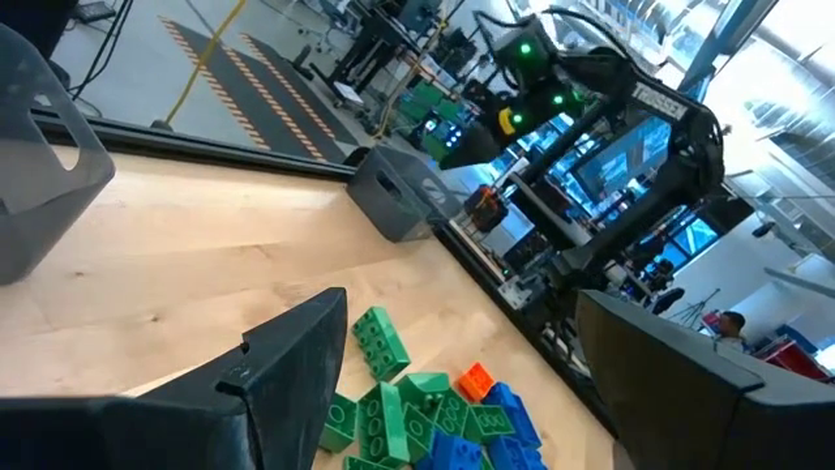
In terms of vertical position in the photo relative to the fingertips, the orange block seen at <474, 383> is further down.
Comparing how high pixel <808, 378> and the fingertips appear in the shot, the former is lower.
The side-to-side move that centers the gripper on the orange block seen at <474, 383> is 0.05 m to the right.
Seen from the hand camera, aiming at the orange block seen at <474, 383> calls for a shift down.
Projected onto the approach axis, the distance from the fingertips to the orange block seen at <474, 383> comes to 0.29 m.
